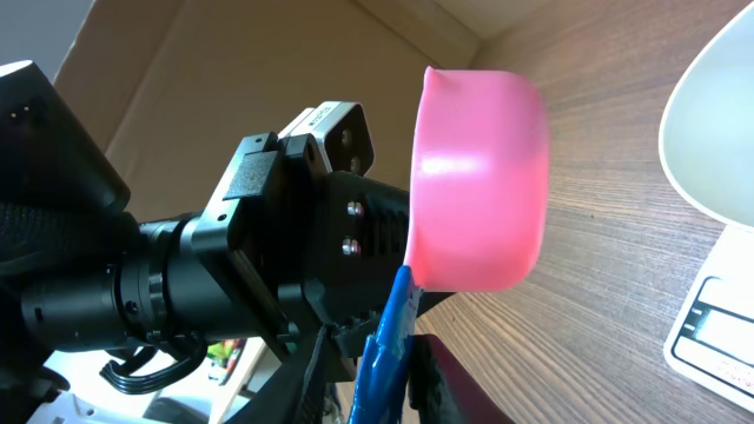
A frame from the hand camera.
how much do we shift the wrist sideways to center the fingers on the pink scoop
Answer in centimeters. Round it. right 3
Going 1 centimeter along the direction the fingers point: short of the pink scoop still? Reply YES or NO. YES
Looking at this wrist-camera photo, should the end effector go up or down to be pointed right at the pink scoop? up
